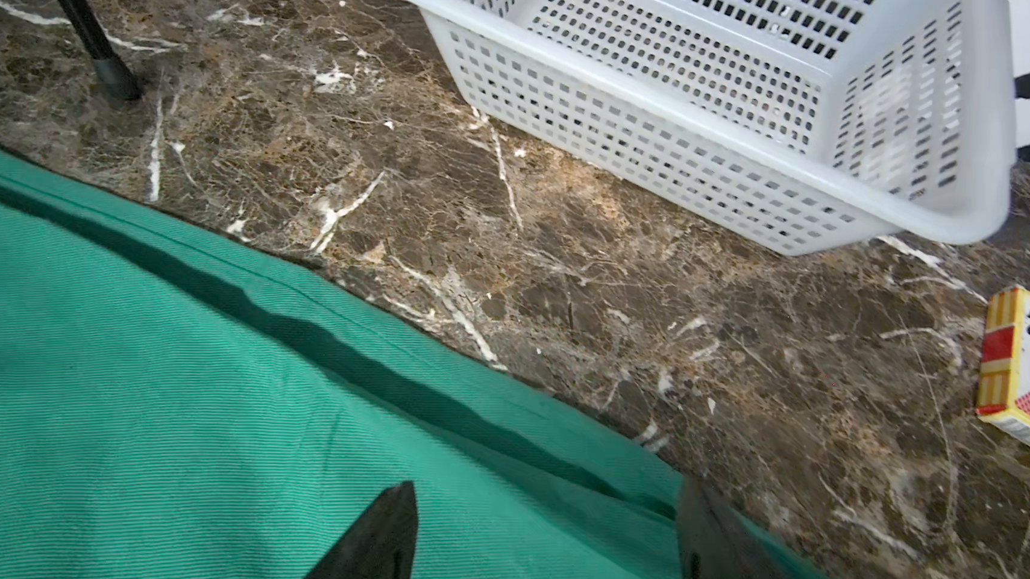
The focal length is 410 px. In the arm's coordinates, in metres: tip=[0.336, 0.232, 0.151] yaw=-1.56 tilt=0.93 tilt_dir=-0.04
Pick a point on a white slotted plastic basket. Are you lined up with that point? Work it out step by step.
White slotted plastic basket: pixel (657, 149)
Spot straight below the gripper: (526, 492)
Offset right in the image ≈ 0.073 m
Offset up in the image ≈ 0.168 m
Image right, in the arm's axes = (cos(yaw), sin(yaw)) = (cos(-1.56), sin(-1.56)) = (0.011, -1.000)
Image up, in the arm's axes = (-sin(yaw), cos(yaw)) = (1.000, 0.011)
Move = offset right × image right + offset up × image up = 0.073 × (0.011, -1.000) + 0.168 × (1.000, 0.011) = (0.169, -0.071) m
Goal = tip + move = (0.336, 0.232) + (0.169, -0.071) = (0.505, 0.161) m
Distance to move = √(0.169² + (-0.071)²) = 0.183 m
Lined up (within 0.02 m)? 0.183 ≥ 0.02, so no
